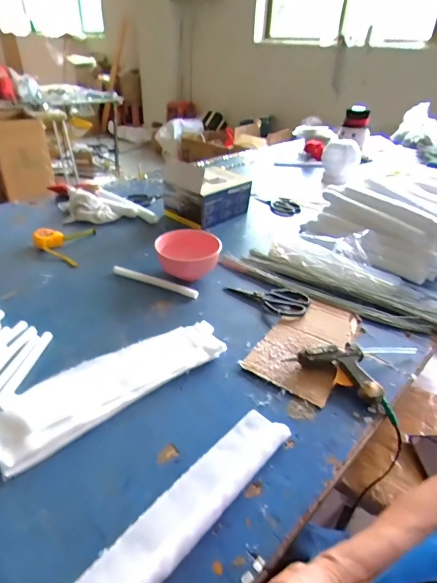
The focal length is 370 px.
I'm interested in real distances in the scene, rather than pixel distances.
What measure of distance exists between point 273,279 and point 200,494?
1.665 feet

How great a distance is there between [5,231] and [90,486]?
2.716 feet

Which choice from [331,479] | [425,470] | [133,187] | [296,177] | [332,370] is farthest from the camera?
[296,177]

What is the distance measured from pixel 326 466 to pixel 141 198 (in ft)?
3.46

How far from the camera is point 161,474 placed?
0.47m

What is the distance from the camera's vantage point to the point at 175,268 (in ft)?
2.62

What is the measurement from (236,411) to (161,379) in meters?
0.13

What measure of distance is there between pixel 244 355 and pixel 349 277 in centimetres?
32.9

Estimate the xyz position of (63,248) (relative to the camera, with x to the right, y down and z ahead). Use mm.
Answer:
(-391, -109, 926)

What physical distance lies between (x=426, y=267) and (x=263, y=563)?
0.70 metres

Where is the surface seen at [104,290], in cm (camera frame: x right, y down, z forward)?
(-24.9, -0.2, 80.1)

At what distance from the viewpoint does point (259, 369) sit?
2.005 ft

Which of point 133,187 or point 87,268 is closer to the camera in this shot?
point 87,268

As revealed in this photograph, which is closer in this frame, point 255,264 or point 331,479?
point 331,479

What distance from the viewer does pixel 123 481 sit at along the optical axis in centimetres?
45.7

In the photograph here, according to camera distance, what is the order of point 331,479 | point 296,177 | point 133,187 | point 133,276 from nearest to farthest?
point 331,479
point 133,276
point 133,187
point 296,177

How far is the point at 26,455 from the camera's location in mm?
466

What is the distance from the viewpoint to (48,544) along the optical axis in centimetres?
40.0

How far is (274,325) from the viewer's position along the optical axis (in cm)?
70.8

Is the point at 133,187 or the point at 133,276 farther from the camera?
the point at 133,187

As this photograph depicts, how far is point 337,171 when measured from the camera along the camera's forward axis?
1.41 meters

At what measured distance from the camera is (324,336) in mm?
680

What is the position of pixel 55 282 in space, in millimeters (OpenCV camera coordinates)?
(-365, -20, 820)
